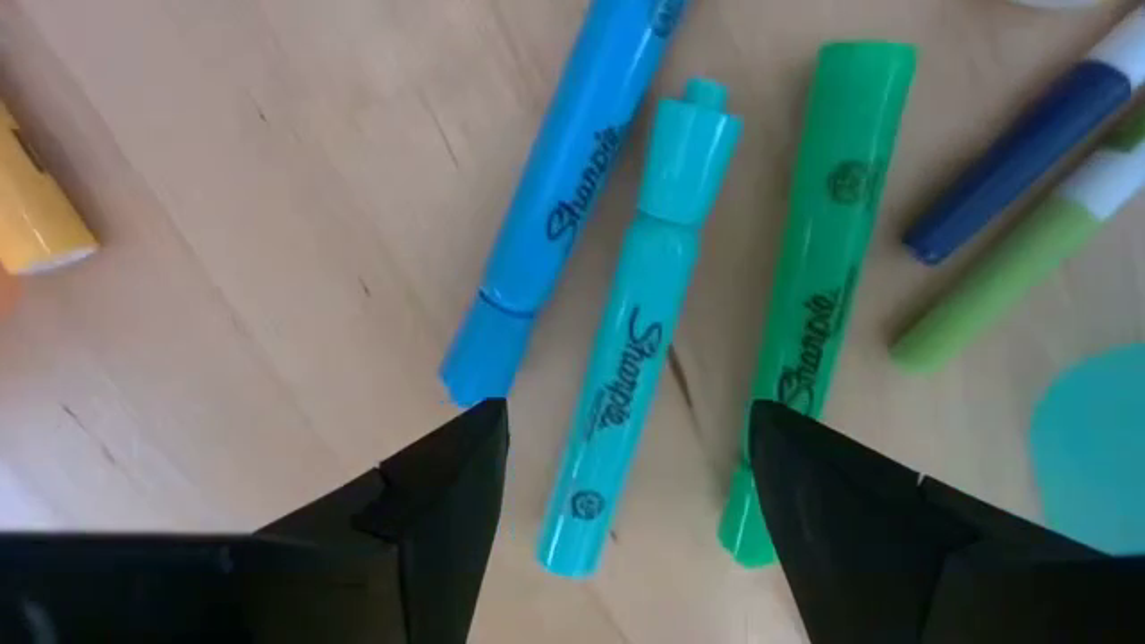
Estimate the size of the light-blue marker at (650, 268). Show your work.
True size ≈ 12.1 cm
Edges: (551, 572), (711, 82)
Apparent size = √((711 - 551)² + (572 - 82)²) = 515 px
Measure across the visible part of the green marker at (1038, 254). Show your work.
True size ≈ 1.1 cm
Edges: (1015, 229), (1052, 268)
Apparent size = √((1052 - 1015)² + (268 - 229)²) = 54 px
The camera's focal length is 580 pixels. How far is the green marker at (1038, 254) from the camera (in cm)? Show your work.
Distance from the camera = focal length · true size / apparent size = 580 · 1.1 / 54 = 11.8 cm
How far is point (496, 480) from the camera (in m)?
0.097
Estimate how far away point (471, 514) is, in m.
0.083
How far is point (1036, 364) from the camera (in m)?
0.138
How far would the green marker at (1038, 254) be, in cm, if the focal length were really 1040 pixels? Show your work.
Distance from the camera = focal length · true size / apparent size = 1040 · 1.1 / 54 = 21.2 cm
